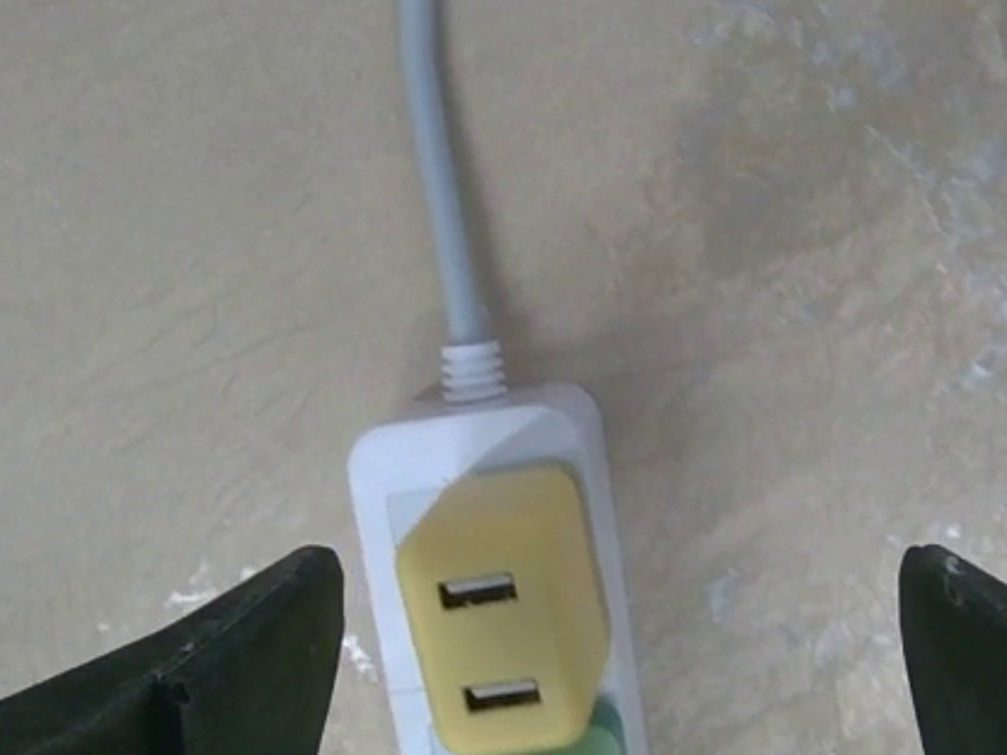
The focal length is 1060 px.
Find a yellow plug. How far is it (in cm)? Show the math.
Position in the image: (502, 589)
Opposite edges: (478, 475), (533, 750)
Size in pixels = sqrt((533 - 478)^2 + (750 - 475)^2) = 280 px
Physical size ≈ 4.9 cm
Depth = focal length * physical size / size in pixels = 1060 * 4.9 / 280 = 18.6 cm
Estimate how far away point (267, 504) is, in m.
0.246
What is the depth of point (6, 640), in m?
0.255
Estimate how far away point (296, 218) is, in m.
0.233
